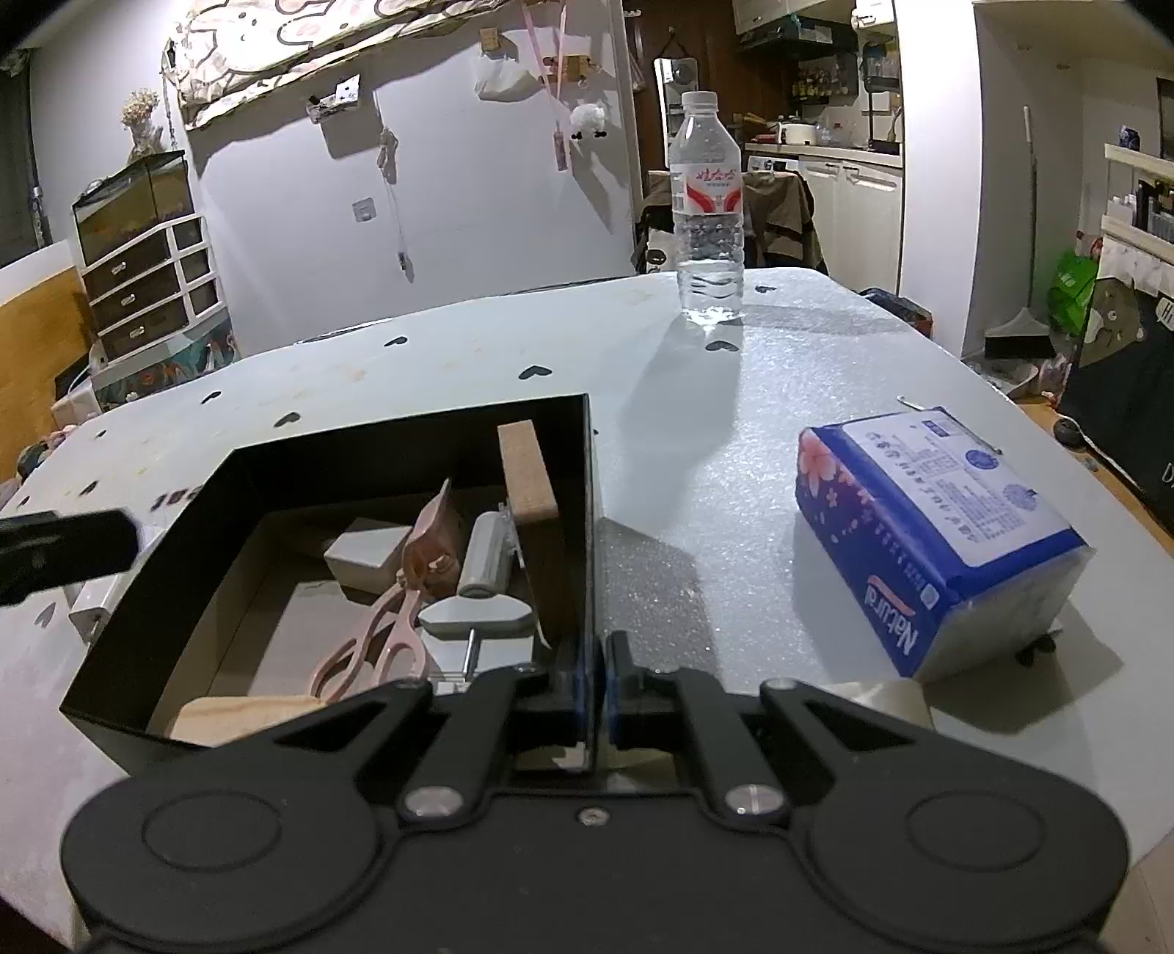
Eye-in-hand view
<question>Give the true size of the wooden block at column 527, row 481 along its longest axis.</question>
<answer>Approximately 90 mm.</answer>
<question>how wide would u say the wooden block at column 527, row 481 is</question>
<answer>Approximately 14 mm.</answer>
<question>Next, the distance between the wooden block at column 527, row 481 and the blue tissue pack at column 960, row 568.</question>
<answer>Approximately 151 mm.</answer>
